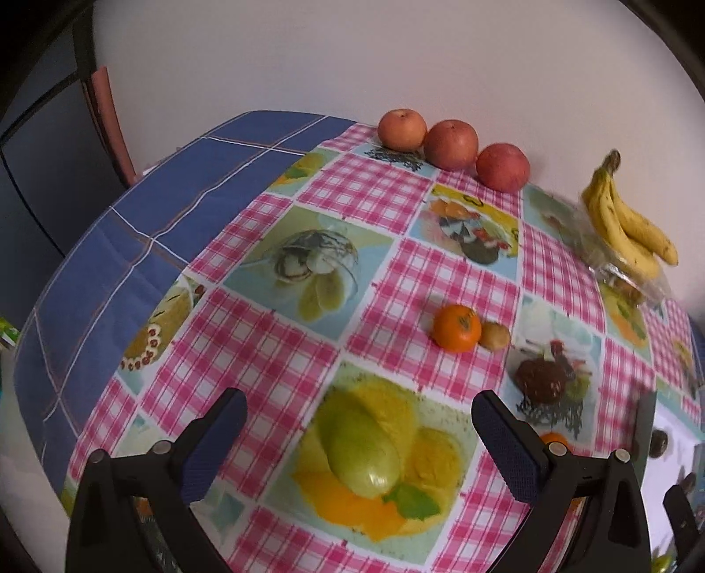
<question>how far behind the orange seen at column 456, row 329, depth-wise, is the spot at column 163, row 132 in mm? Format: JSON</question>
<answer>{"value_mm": 418}</answer>
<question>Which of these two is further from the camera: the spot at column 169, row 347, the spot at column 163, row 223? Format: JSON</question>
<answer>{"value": "spot at column 163, row 223"}</answer>
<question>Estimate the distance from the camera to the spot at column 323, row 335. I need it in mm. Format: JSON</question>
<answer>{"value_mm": 198}</answer>
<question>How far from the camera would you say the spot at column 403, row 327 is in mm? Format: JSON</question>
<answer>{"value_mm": 205}</answer>
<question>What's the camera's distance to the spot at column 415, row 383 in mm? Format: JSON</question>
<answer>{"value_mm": 183}</answer>
